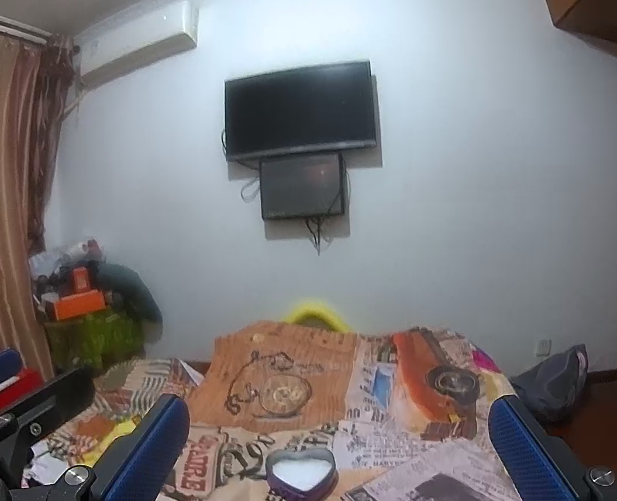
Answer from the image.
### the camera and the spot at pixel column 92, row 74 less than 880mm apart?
nope

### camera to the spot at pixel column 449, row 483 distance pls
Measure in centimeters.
38.6cm

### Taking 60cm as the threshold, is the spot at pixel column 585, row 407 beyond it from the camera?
yep

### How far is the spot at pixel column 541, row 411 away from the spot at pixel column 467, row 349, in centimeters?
74.1cm

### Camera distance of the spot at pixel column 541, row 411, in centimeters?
120.6cm

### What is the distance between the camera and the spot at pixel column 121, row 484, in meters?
0.067m

